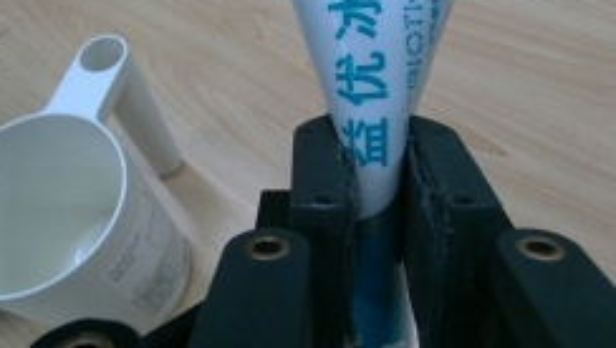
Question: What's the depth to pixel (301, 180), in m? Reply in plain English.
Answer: The camera is separated from pixel (301, 180) by 0.082 metres.

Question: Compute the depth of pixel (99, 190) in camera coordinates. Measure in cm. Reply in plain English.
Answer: The depth of pixel (99, 190) is 26.1 centimetres.

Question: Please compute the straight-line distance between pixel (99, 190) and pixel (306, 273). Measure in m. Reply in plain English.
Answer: The actual distance between pixel (99, 190) and pixel (306, 273) is close to 0.218 metres.

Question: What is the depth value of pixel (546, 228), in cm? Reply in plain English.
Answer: From where the picture was taken, pixel (546, 228) is about 27.6 centimetres away.

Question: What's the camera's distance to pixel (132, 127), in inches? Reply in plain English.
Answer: Pixel (132, 127) sits 10.7 inches from the camera.

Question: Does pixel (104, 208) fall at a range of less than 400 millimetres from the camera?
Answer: Yes.

